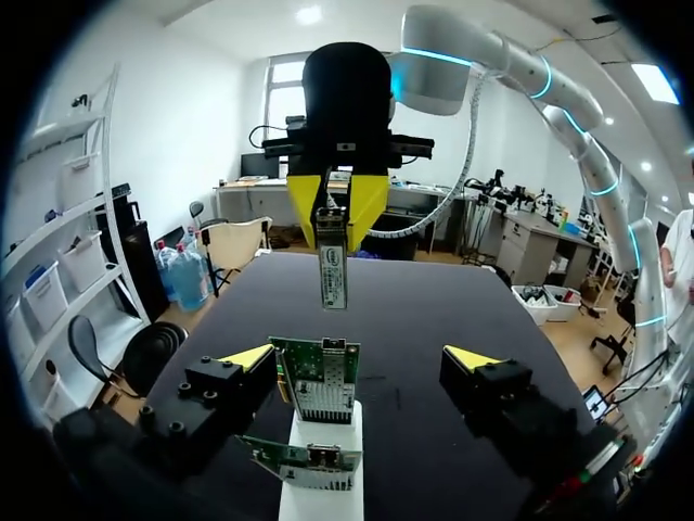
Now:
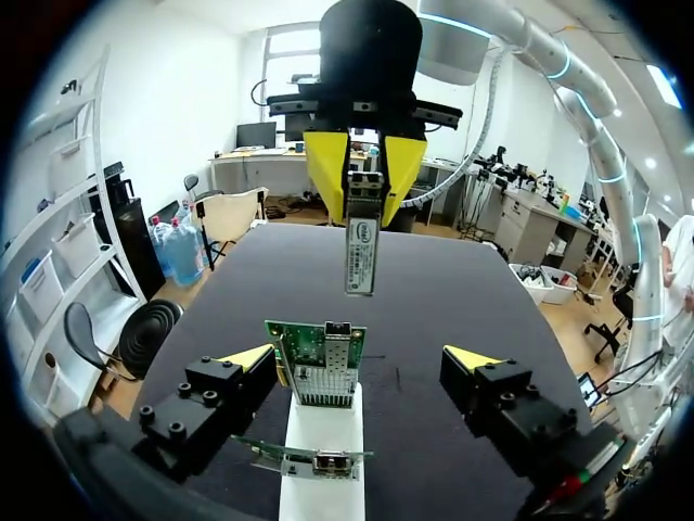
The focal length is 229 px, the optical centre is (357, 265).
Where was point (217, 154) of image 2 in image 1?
[222, 183]
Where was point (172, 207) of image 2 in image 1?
[178, 233]
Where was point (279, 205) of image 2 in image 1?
[282, 235]
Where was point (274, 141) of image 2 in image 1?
[278, 171]
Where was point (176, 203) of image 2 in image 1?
[181, 229]
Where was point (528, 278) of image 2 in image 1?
[531, 298]
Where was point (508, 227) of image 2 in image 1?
[509, 249]
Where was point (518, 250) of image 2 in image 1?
[520, 271]
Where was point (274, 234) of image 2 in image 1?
[277, 262]
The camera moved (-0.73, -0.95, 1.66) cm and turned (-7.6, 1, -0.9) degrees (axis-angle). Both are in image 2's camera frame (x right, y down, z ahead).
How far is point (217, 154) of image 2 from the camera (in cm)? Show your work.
Same point in image 1: (222, 183)
Lens distortion: too large to triangulate
Depth by eye ≈ 203.0 cm
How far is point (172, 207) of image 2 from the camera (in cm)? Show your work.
Same point in image 1: (178, 233)
Lens distortion: too large to triangulate
Depth by eye ≈ 164.6 cm
